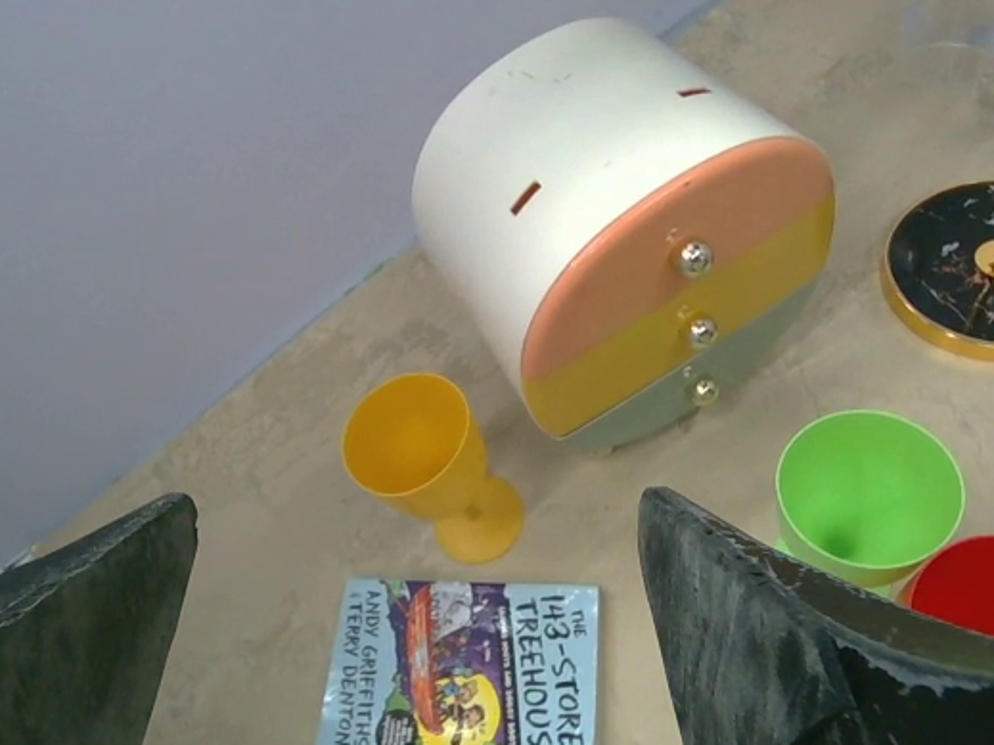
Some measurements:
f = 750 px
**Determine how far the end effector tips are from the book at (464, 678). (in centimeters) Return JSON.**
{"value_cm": 41.8}

